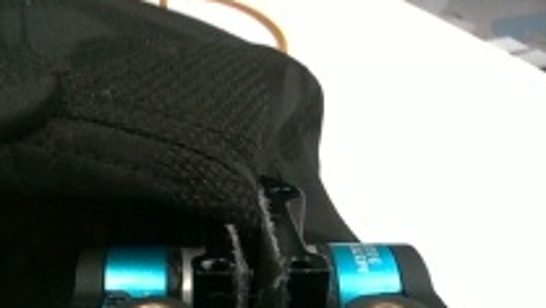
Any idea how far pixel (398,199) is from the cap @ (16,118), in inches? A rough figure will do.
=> Approximately 8 in.
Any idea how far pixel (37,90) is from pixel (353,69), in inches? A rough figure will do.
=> Approximately 12 in.
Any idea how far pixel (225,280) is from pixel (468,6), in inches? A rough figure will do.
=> Approximately 101 in.
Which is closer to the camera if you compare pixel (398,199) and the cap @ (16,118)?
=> The cap @ (16,118).
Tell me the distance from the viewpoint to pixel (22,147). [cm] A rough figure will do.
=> Somewhere near 8 cm.
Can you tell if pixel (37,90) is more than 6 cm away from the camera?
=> yep
